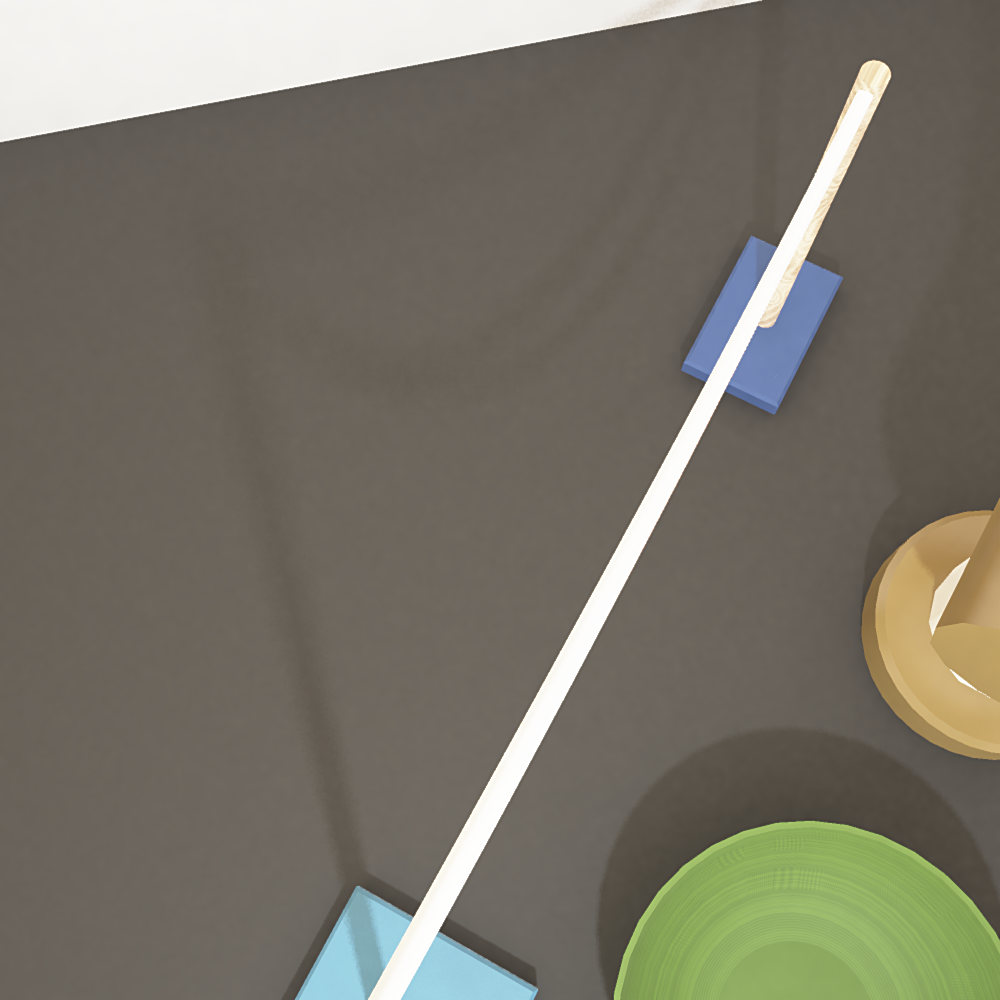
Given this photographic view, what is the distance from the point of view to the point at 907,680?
0.64 metres

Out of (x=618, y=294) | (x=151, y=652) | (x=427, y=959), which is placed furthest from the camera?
(x=618, y=294)

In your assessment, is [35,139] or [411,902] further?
[35,139]

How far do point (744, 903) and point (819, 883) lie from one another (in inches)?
1.57

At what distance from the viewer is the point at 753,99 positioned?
2.583ft

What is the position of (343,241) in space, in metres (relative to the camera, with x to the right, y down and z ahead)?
(-0.098, -0.162, 0.757)

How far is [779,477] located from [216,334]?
1.149 ft

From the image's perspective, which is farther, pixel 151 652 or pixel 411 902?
pixel 151 652

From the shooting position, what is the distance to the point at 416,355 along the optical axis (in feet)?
2.40

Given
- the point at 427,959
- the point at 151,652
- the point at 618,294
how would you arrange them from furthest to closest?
the point at 618,294 → the point at 151,652 → the point at 427,959

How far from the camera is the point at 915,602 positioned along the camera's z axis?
64.8cm

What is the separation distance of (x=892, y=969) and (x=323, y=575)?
368 mm

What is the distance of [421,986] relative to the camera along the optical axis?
0.61m

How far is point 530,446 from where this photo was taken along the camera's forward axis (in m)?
0.71

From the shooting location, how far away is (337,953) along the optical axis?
61.5cm

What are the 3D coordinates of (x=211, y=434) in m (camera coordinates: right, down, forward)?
(-0.172, -0.039, 0.718)

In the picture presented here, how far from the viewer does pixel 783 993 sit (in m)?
0.62

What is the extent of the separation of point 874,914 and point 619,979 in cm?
14.4

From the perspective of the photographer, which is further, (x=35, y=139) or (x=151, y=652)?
(x=35, y=139)

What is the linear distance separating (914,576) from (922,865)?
153 mm

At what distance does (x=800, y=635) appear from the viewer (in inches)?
26.73

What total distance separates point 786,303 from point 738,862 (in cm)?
32.7

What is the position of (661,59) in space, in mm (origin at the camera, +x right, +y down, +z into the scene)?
(107, -291, 797)
